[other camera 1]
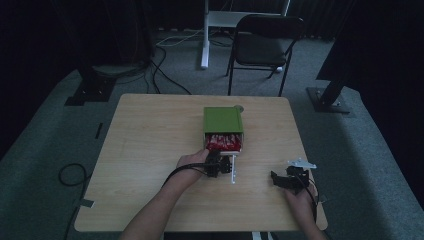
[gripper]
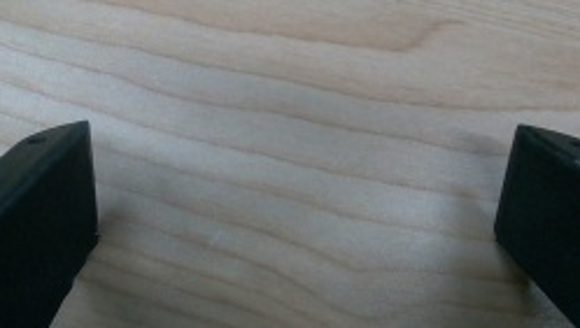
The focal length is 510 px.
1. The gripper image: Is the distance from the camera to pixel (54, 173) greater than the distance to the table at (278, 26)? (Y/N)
N
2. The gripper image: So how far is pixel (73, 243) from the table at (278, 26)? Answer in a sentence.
They're about 7.2 cm apart.
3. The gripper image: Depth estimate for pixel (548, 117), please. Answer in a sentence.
It's about 11.8 cm away.
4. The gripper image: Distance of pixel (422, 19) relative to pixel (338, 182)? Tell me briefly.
roughly 5.0 cm
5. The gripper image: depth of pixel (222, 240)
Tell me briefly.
Close to 10.1 cm.
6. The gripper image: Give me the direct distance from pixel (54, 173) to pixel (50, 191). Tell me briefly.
Roughly 0.3 cm in a straight line.
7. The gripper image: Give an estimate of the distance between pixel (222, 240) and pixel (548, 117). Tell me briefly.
Somewhere around 7.7 cm.
